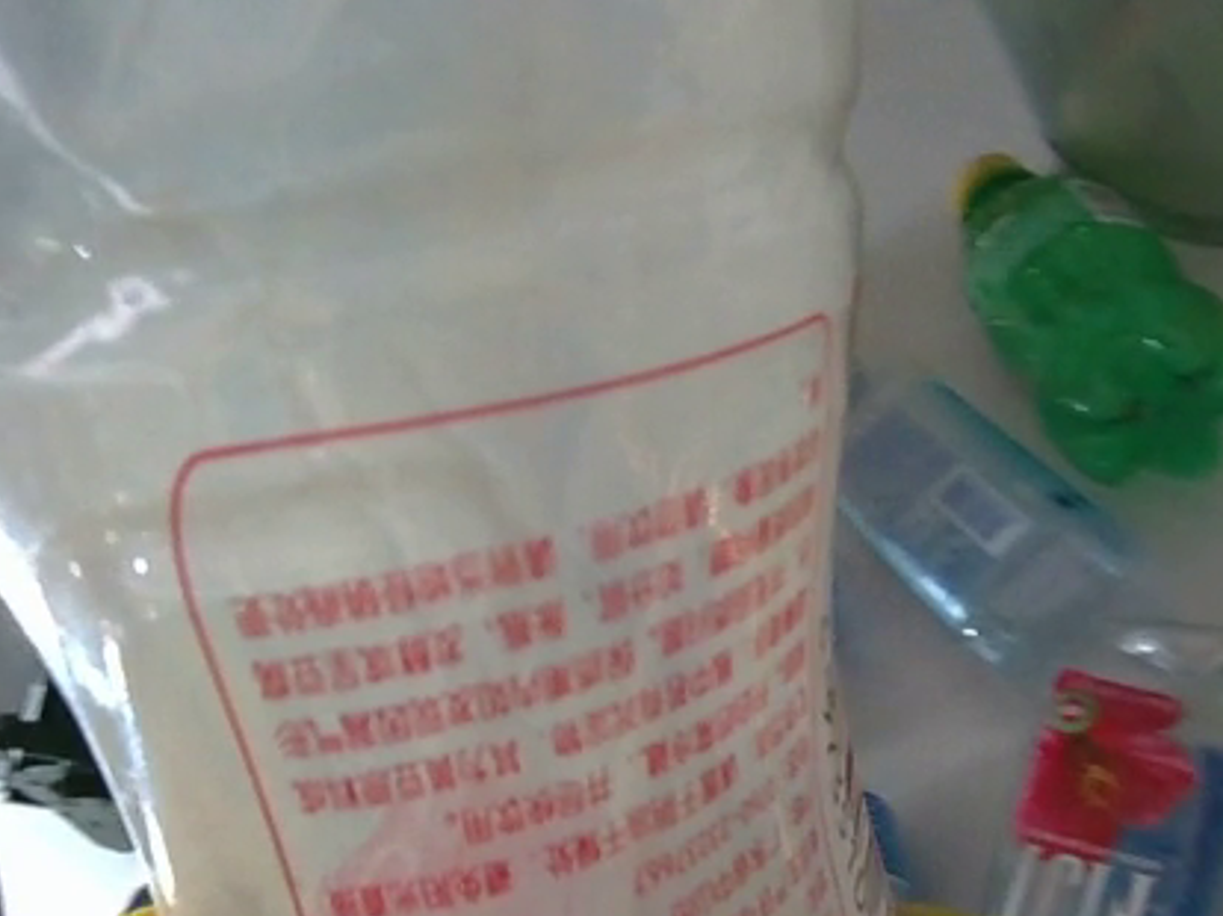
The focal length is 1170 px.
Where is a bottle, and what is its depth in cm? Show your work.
Pixel: (1129, 350)
Edge pixels: (1025, 381), (1165, 245)
Span in pixels = √((1165 − 1025)² + (381 − 245)²) = 195 px
True span ≈ 5.8 cm
Depth = focal length × true span / span in pixels = 1170 × 5.8 / 195 = 34.8 cm
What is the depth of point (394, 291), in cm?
5.2
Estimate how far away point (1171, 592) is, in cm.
36.0
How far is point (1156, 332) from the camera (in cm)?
33.4
